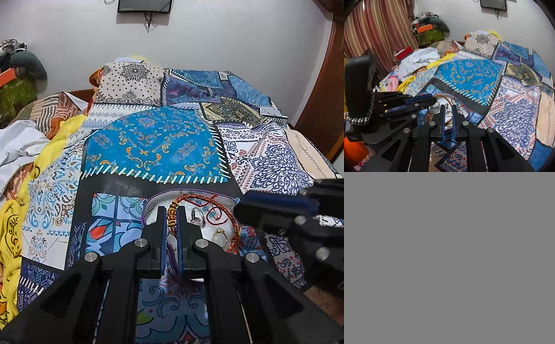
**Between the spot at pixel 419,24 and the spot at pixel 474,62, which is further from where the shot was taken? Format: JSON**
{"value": "spot at pixel 419,24"}

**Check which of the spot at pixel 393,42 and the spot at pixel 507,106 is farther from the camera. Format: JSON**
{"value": "spot at pixel 393,42"}

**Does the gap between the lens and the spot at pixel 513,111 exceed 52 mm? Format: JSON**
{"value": true}

